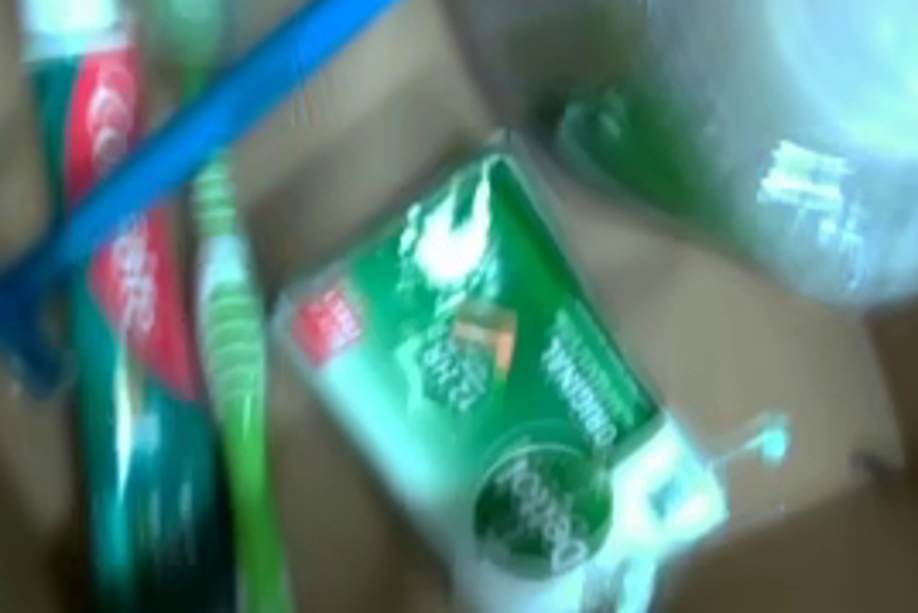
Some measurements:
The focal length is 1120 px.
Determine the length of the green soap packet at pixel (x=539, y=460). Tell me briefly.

0.092 m end to end.

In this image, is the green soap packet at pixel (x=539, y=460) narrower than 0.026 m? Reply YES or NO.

NO

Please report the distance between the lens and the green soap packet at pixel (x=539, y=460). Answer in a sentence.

The depth is 0.214 m.

